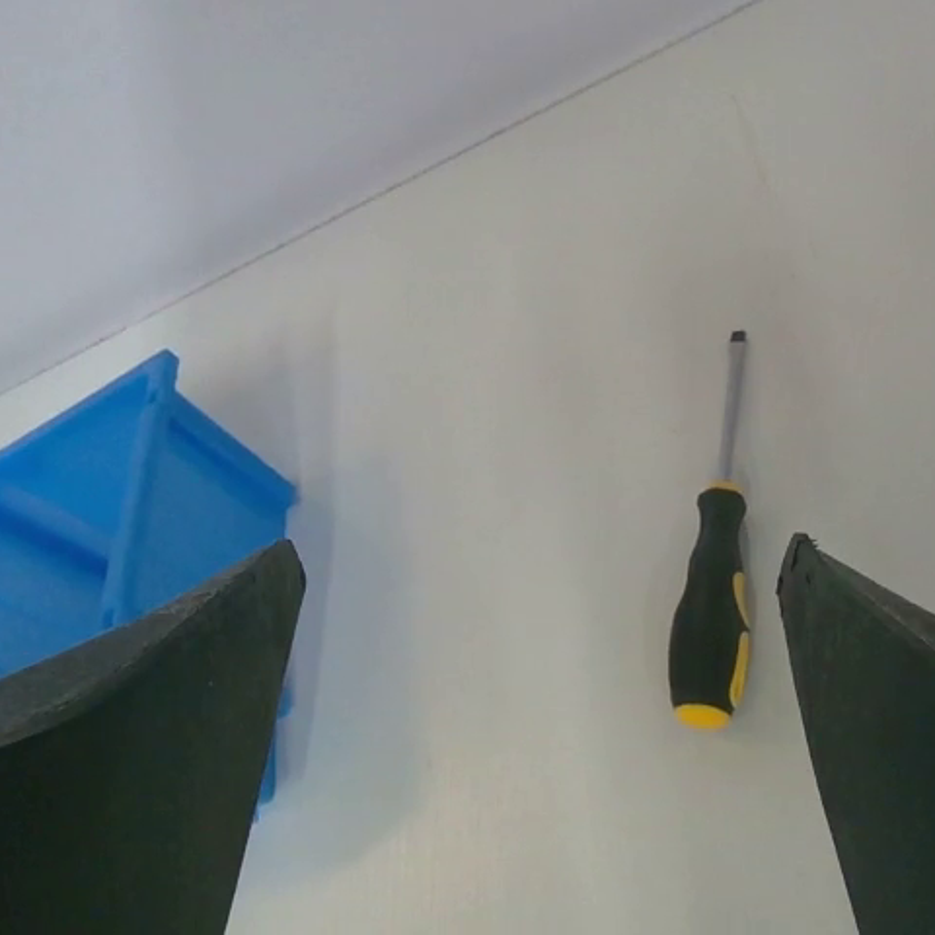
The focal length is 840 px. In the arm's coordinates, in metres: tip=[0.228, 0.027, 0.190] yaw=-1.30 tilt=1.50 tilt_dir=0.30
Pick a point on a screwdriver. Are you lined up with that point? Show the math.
Screwdriver: pixel (713, 565)
Going straight down, the gripper lands at: (798, 790)
Offset right in the picture ≈ -0.015 m
Offset up in the picture ≈ 0.084 m
Picture right, in the arm's axes = (cos(yaw), sin(yaw)) = (cos(-1.30), sin(-1.30)) = (0.267, -0.964)
Picture up, in the arm's axes = (-sin(yaw), cos(yaw)) = (0.964, 0.267)
Move = offset right * picture right + offset up * picture up = -0.015 * (0.267, -0.964) + 0.084 * (0.964, 0.267) = (0.077, 0.037) m
Goal = tip + move = (0.228, 0.027) + (0.077, 0.037) = (0.305, 0.064) m
Distance to move = sqrt(0.077^2 + 0.037^2) = 0.085 m
Lined up (within 0.02 m)? 0.085 >= 0.02, so no
